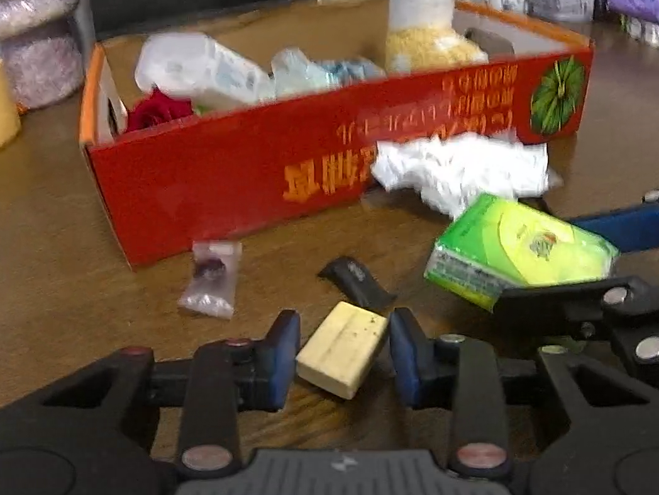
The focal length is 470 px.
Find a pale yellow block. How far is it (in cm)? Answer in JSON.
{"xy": [336, 358], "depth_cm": 15.8}
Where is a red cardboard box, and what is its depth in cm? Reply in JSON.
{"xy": [175, 184], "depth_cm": 20.9}
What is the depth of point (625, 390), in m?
0.072
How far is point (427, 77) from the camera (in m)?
0.241
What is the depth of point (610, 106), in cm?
38.9
